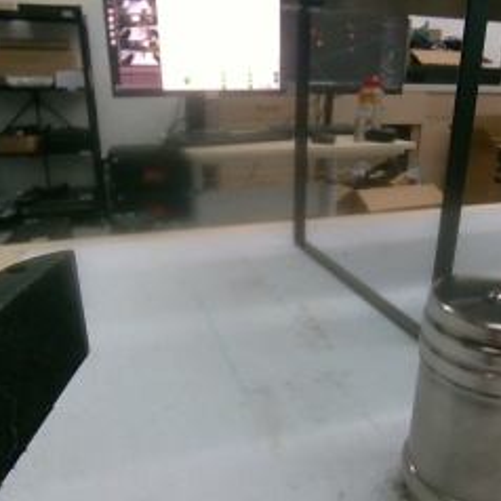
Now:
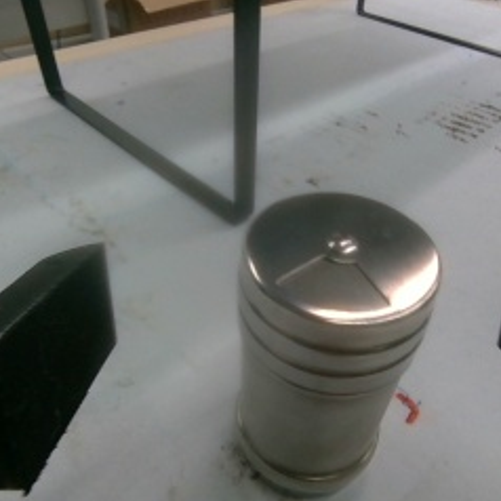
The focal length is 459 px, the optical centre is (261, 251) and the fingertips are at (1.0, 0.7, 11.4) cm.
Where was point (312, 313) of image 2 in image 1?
[472, 320]
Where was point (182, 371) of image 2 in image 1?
[363, 424]
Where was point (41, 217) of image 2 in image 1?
[276, 312]
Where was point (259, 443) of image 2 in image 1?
[422, 464]
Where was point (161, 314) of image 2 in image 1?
[354, 385]
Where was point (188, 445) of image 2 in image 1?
[359, 470]
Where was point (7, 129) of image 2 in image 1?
[263, 258]
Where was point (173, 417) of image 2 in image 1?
[351, 450]
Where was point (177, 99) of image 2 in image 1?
[389, 257]
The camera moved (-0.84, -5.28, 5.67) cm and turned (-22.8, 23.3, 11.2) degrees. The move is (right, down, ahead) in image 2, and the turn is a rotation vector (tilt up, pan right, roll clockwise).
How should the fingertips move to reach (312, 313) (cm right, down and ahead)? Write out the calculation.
Same point in image 1: (472, 320)
Lens distortion: small
Corrected for the turn = (472, 320) rotated by (22.8, -23.3, -11.2) degrees = (265, 113)
Disparity in y = 113 − 313 = -200 px
Pixels from centre = 113 − 251 = -138 px
Depth = (focal length × move down − pixels from centre × move ahead) / disparity = (459 × (-5.28) − (-138) × 5.67) / (-200) = (-2423.52 − (-782.46)) / (-200) = -1641.06 / (-200) = 8.2 cm
Right of the camera = (x − centre x) × depth / focal length = (312 − 261) × 8.2 / 459 = 0.9 cm
Down from the camera = (y − centre y) × depth / focal length = (313 − 251) × 8.2 / 459 = 1.1 cm
Offset = (right, down, depth) − fingertips = (0.9, 1.1, 8.2) − (1.0, 0.7, 11.4) = (-0.1, 0.4, -3.2) cm
Is that point where the fingertips would close? maybe
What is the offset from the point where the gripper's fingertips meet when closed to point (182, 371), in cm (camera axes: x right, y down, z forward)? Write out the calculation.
Same point in image 1: (363, 424)
Lens distortion: small
Corrected for the turn = (363, 424) rotated by (22.8, -23.3, -11.2) degrees = (184, 228)
Disparity in y = 228 − 371 = -143 px
Pixels from centre = 228 − 251 = -23 px
Depth = (focal length × move down − pixels from centre × move ahead) / disparity = (459 × (-5.28) − (-23) × 5.67) / (-143) = (-2423.52 − (-130.41)) / (-143) = -2293.11 / (-143) = 16.0 cm
Right of the camera = (x − centre x) × depth / focal length = (182 − 261) × 16.0 / 459 = -2.8 cm
Down from the camera = (y − centre y) × depth / focal length = (371 − 251) × 16.0 / 459 = 4.2 cm
Offset = (right, down, depth) − fingertips = (-2.8, 4.2, 16.0) − (1.0, 0.7, 11.4) = (-3.8, 3.5, 4.6) cm
Is that point where the fingertips would close? no
